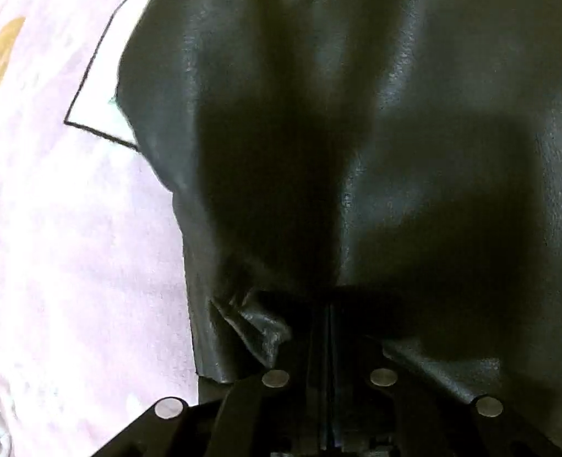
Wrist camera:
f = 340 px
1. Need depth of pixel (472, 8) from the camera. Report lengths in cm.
10.4 centimetres or so.
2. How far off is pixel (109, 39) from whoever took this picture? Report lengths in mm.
Looks like 181 millimetres.
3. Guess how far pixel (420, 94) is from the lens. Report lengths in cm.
Looks like 11.4 centimetres.
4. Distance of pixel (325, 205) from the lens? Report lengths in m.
Around 0.126 metres.
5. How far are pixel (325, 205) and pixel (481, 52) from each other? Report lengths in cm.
My estimate is 9.0 centimetres.
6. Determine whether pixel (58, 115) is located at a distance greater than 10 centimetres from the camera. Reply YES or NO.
YES
